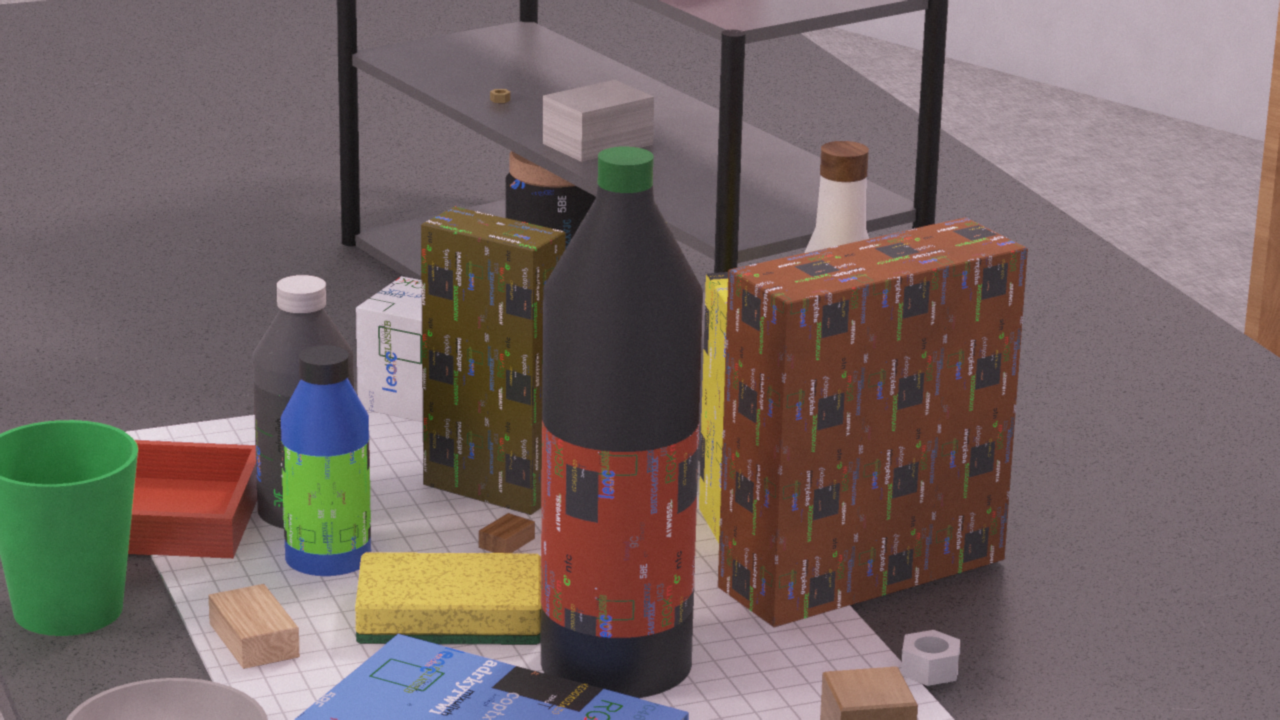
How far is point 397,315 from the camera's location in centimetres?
205.3

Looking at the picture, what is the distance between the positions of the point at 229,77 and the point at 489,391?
91.7cm

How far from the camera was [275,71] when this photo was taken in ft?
9.121

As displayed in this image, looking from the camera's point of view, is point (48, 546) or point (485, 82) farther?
point (485, 82)

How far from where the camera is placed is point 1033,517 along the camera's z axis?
6.454ft

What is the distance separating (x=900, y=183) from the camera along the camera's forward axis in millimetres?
2539

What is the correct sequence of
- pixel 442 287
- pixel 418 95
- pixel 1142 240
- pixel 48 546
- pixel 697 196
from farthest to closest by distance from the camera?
pixel 1142 240
pixel 418 95
pixel 697 196
pixel 442 287
pixel 48 546

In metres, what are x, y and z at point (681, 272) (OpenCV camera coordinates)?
(0.023, -0.048, 1.662)

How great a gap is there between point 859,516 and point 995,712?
0.155 metres

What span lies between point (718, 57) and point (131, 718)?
1.301 m

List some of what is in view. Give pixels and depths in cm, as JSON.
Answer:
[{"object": "block", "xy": [507, 534], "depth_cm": 189.7}, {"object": "sponge", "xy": [449, 598], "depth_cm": 178.8}]

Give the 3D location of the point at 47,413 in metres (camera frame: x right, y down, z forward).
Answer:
(-0.404, 0.036, 2.085)

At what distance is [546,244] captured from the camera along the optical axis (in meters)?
1.889

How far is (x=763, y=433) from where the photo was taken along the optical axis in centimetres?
178.2

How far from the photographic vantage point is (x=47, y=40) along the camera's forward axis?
285.2 cm

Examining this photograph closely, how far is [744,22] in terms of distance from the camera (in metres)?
1.912

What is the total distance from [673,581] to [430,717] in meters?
0.156

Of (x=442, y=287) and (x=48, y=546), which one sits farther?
(x=442, y=287)
